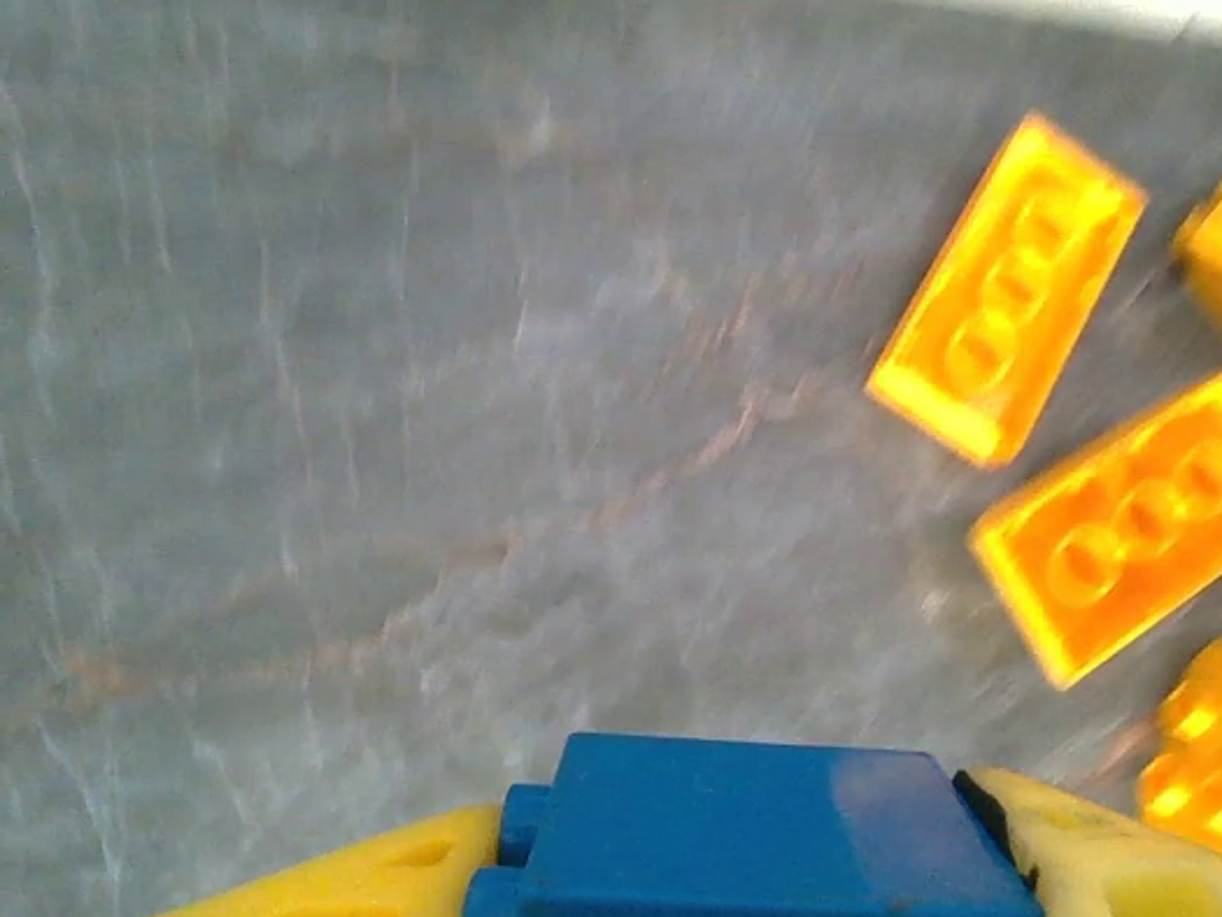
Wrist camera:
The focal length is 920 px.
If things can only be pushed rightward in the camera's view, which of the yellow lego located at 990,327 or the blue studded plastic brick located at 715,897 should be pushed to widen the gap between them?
the yellow lego
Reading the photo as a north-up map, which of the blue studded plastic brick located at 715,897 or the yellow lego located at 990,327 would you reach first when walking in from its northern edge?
the yellow lego
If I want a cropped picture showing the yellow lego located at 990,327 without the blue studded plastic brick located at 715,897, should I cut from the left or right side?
left
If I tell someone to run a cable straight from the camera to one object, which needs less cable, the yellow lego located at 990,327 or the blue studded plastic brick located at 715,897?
the blue studded plastic brick
